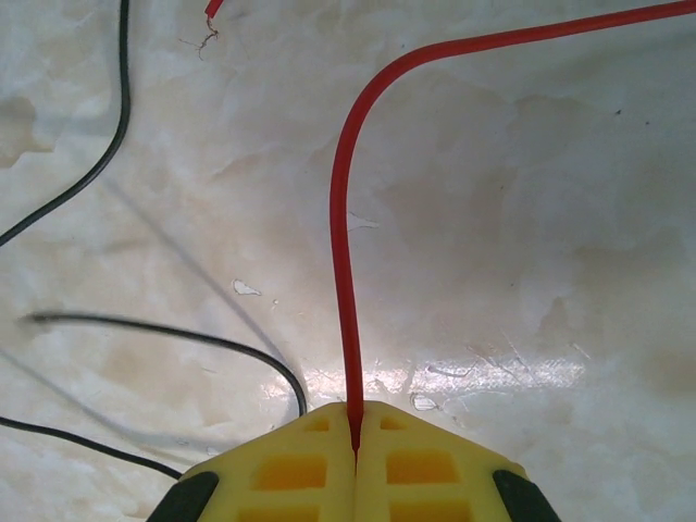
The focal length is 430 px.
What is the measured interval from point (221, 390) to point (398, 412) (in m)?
0.120

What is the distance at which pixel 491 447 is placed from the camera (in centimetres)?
15.5

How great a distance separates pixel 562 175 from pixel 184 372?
0.167 metres

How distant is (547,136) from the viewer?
13.0cm

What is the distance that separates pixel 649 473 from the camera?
0.464 ft

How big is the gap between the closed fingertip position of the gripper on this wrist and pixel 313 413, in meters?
0.014

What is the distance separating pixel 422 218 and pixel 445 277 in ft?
0.072

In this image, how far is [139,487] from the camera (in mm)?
211

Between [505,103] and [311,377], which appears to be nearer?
[505,103]

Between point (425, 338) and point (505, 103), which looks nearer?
point (505, 103)

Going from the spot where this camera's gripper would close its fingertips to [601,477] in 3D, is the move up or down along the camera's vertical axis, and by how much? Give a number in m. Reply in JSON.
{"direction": "down", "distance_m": 0.038}

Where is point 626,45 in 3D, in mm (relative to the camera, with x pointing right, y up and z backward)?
(79, 62, -119)

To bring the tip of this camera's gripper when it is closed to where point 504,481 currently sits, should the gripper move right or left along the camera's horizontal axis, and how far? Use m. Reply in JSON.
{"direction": "right", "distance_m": 0.022}

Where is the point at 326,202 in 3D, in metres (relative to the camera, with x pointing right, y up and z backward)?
(-0.008, 0.022, -0.153)

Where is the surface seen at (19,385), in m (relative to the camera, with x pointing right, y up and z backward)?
(-0.171, -0.062, -0.220)

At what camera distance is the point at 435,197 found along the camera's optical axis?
143mm

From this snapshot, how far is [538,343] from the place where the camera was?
14.3 cm

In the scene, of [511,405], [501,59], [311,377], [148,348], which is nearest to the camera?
[501,59]

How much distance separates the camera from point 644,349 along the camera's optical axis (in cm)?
13.4

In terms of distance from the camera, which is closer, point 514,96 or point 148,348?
point 514,96

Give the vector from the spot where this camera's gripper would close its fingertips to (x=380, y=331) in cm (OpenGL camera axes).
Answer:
(1.1, 1.1, -6.5)

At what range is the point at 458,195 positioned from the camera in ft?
0.461

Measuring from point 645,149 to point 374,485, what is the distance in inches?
4.83

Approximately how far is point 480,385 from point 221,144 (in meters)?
0.130

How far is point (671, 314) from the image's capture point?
0.130m

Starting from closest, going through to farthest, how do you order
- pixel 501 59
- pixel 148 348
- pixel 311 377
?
pixel 501 59
pixel 311 377
pixel 148 348

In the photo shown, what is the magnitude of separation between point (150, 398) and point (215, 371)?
41mm
